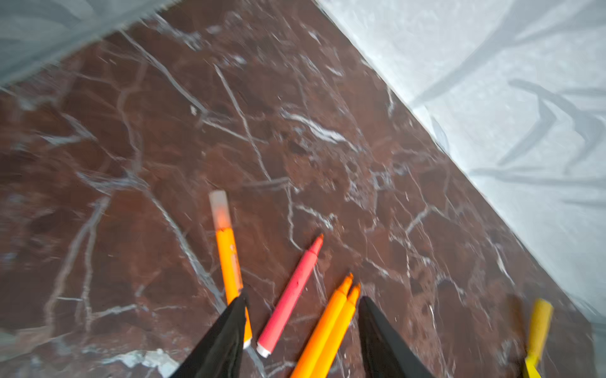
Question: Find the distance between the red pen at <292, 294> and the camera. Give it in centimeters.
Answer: 21.2

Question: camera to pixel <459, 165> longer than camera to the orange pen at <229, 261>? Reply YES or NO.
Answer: YES

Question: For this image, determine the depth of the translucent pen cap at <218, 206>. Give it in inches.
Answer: 8.1

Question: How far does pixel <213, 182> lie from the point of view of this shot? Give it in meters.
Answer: 0.216

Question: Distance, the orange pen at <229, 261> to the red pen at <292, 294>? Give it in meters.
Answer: 0.069

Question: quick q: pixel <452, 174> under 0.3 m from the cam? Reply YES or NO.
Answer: NO

